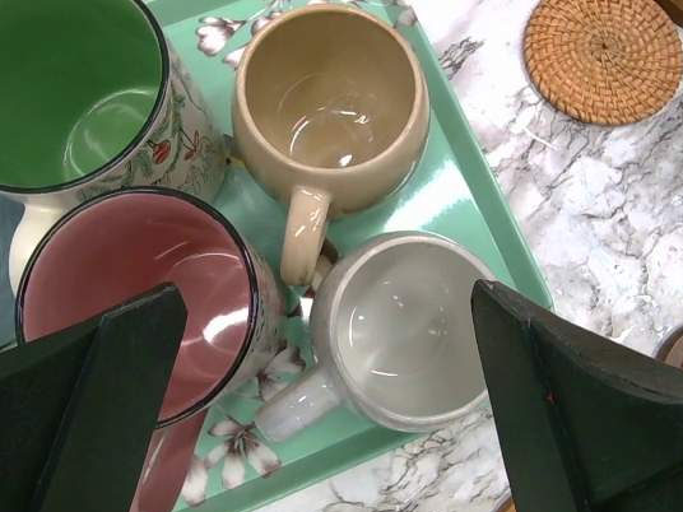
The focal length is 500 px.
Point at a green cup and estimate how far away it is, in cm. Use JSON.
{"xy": [47, 71], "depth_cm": 25.1}
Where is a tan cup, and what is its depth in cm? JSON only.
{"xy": [334, 110], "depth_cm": 30.1}
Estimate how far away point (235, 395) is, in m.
0.284
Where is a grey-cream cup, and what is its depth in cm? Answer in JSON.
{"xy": [398, 333], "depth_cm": 28.4}
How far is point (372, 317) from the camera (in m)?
0.285
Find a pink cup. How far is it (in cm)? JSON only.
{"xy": [130, 282], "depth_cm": 25.4}
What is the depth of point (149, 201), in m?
0.193
